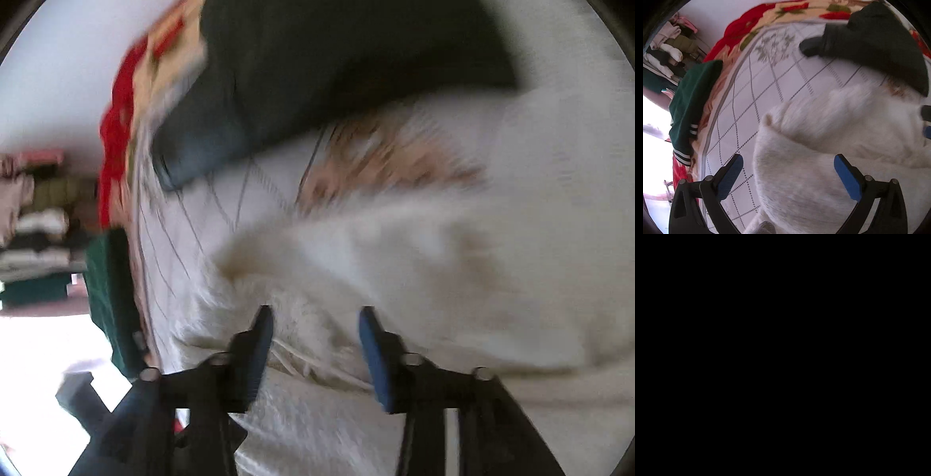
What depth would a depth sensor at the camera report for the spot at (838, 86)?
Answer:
18.3 centimetres.
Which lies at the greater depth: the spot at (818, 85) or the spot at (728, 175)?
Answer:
The spot at (818, 85).
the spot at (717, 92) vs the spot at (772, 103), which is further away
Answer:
The spot at (717, 92).
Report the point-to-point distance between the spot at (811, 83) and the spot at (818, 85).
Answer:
1.5 centimetres.
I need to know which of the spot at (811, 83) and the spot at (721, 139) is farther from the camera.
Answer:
The spot at (721, 139).
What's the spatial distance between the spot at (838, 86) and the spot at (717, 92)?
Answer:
34.0 centimetres.
